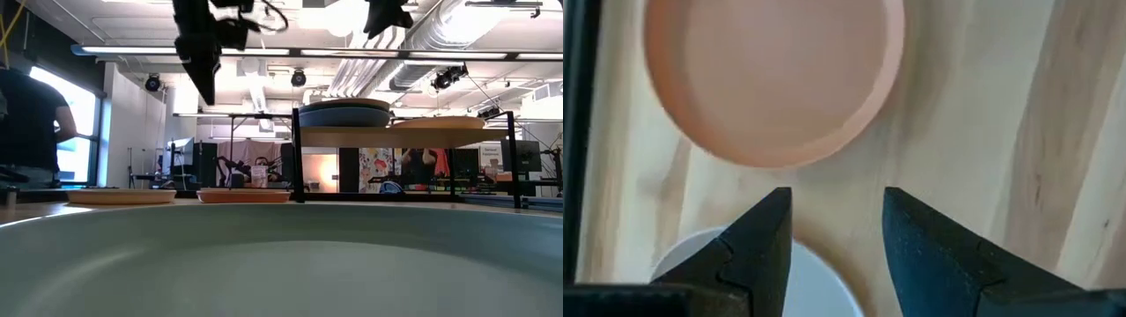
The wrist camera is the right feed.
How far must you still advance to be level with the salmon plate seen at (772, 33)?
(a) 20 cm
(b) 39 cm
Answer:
(a) 20 cm
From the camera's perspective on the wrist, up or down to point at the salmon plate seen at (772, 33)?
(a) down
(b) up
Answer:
(b) up
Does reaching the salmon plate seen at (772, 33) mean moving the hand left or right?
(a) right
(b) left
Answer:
(b) left
